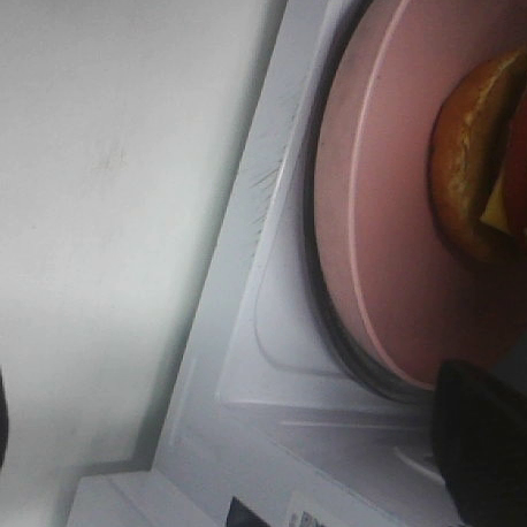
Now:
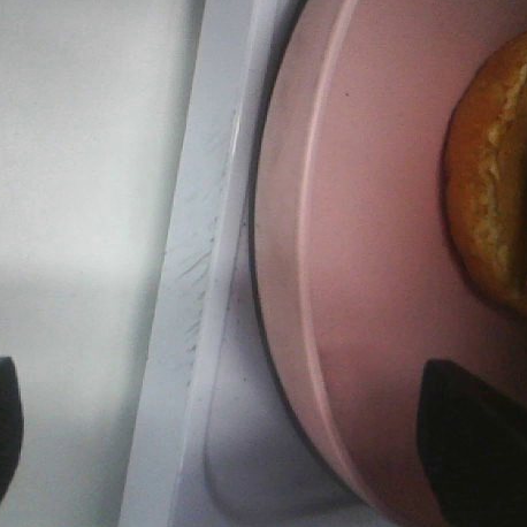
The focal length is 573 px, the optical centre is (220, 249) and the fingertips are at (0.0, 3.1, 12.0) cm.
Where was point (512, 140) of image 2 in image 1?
[480, 124]
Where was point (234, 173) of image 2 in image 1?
[300, 119]
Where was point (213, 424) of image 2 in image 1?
[263, 286]
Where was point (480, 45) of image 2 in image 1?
[464, 62]
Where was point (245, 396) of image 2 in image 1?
[284, 276]
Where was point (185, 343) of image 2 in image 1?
[253, 228]
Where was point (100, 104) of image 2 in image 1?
[203, 60]
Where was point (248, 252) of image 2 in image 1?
[301, 176]
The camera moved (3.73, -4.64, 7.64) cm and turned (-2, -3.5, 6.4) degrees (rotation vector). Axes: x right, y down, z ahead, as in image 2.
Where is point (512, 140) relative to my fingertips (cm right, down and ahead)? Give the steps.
In image 1: (480, 124)
Lens distortion: small
Corrected for the turn = (480, 124) rotated by (2, 3.5, -6.4) degrees = (509, 67)
Parallax in y = 67 − 140 = -73 px
Pixels from centre = 67 − 249 = -182 px
Depth = (focal length × move down − pixels from centre × move ahead) ÷ parallax = (573 × (-4.64) − (-182) × 7.64) ÷ (-73) = (-2658.72 − (-1390.48)) ÷ (-73) = -1268.24 ÷ (-73) = 17.4 cm
Right of the camera = (x − centre x) × depth ÷ focal length = (512 − 220) × 17.4 ÷ 573 = 8.9 cm
Down from the camera = (y − centre y) × depth ÷ focal length = (140 − 249) × 17.4 ÷ 573 = -3.3 cm
Offset = (right, down, depth) − fingertips = (8.9, -3.3, 17.4) − (0.0, 3.1, 12.0) = (8.9, -6.4, 5.4) cm
Is that point where the fingertips would close? no
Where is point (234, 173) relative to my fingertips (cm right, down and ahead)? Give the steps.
In image 1: (300, 119)
Lens distortion: small
Corrected for the turn = (300, 119) rotated by (2, 3.5, -6.4) degrees = (320, 86)
Parallax in y = 86 − 173 = -87 px
Pixels from centre = 86 − 249 = -163 px
Depth = (focal length × move down − pixels from centre × move ahead) ÷ parallax = (573 × (-4.64) − (-163) × 7.64) ÷ (-87) = (-2658.72 − (-1245.32)) ÷ (-87) = -1413.4 ÷ (-87) = 16.2 cm
Right of the camera = (x − centre x) × depth ÷ focal length = (234 − 220) × 16.2 ÷ 573 = 0.4 cm
Down from the camera = (y − centre y) × depth ÷ focal length = (173 − 249) × 16.2 ÷ 573 = -2.1 cm
Offset = (right, down, depth) − fingertips = (0.4, -2.1, 16.2) − (0.0, 3.1, 12.0) = (0.4, -5.2, 4.2) cm
Is that point where the fingertips would close? no
